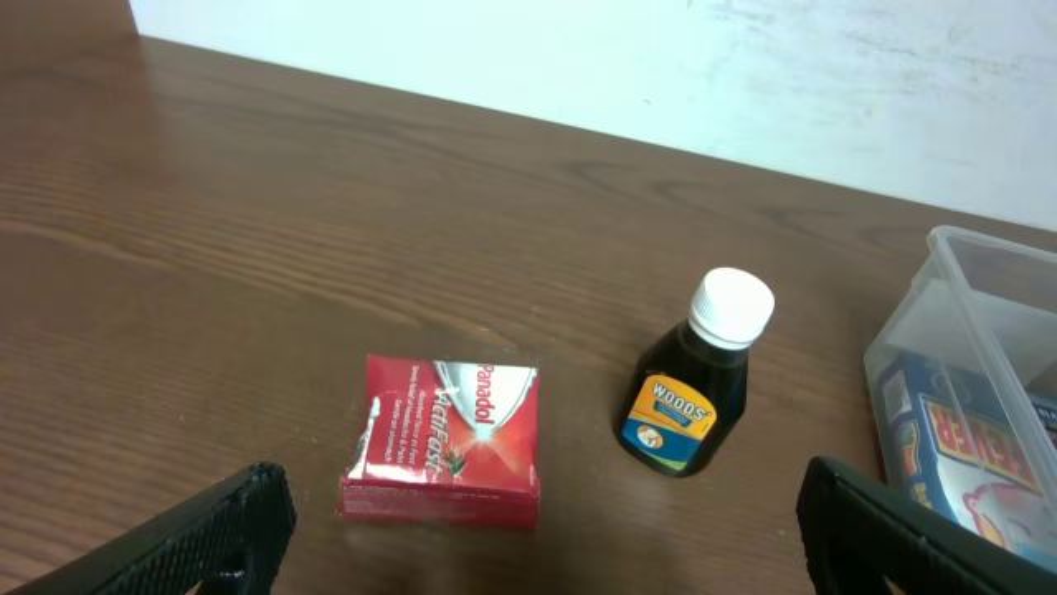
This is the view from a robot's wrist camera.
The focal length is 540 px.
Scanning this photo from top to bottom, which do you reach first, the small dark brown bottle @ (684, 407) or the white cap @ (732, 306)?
The white cap
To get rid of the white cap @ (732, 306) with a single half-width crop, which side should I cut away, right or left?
Right
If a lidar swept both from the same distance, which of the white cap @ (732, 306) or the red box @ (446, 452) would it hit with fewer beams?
The white cap
